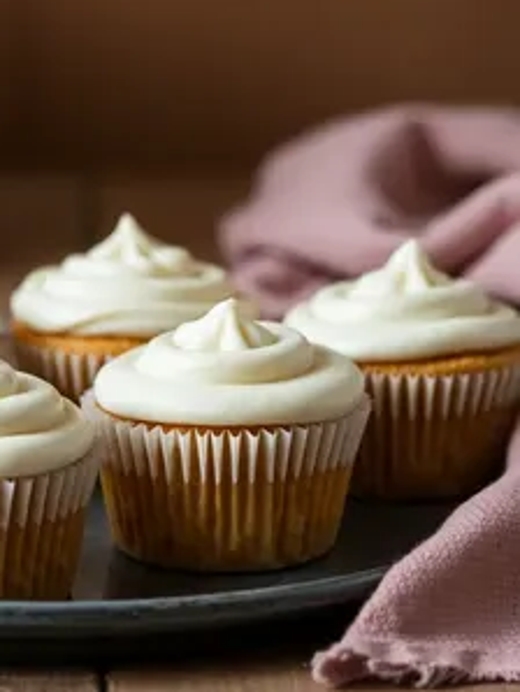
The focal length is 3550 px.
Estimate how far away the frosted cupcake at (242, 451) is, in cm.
85.7
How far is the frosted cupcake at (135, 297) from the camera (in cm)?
93.8
